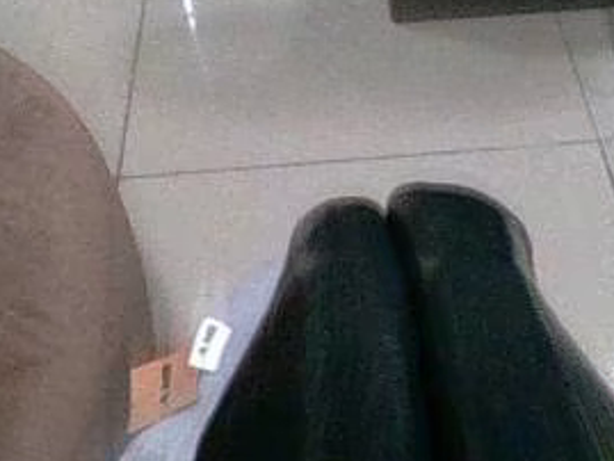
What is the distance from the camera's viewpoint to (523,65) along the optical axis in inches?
42.05

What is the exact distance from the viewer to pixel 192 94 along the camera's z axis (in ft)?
3.584

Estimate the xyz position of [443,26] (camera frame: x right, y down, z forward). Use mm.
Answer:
(167, -249, 1119)

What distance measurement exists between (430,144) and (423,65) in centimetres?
12.6

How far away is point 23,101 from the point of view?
0.628 m

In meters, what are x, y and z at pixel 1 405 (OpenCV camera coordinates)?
(-0.155, 0.088, 0.482)

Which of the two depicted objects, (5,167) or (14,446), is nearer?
(14,446)

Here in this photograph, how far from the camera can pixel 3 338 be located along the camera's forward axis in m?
0.503

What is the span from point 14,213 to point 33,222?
0.040ft

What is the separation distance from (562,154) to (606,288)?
16.8 cm

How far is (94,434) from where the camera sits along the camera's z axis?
50.4cm

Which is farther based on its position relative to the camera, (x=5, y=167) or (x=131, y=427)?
(x=5, y=167)

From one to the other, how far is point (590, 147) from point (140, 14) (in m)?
0.589

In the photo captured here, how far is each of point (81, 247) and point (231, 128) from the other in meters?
0.506

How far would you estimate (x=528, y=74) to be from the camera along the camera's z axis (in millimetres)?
1058

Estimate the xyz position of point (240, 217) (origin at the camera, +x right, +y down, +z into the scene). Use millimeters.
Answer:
(-69, -14, 978)

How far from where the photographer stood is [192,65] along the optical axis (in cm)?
112.5

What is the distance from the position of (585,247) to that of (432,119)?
0.225 m

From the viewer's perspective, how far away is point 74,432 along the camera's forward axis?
495 mm

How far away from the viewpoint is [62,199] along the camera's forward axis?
1.901 feet
